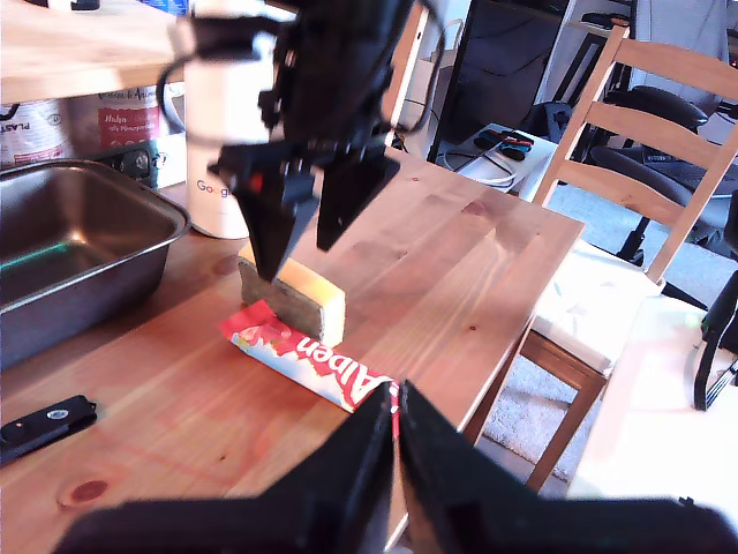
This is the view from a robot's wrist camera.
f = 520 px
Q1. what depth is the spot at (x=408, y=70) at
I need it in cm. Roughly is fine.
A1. 75 centimeters

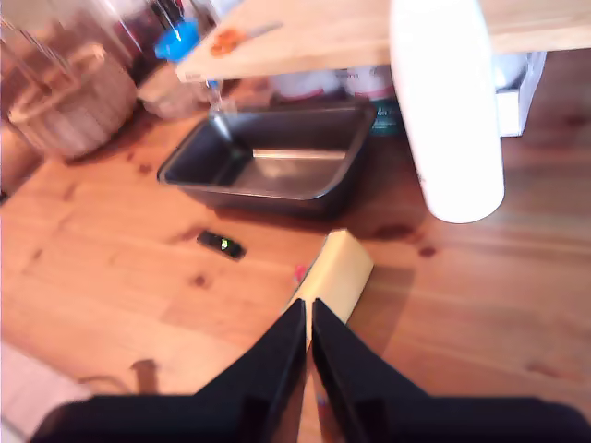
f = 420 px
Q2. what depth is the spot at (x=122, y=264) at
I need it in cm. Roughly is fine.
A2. 55 centimeters

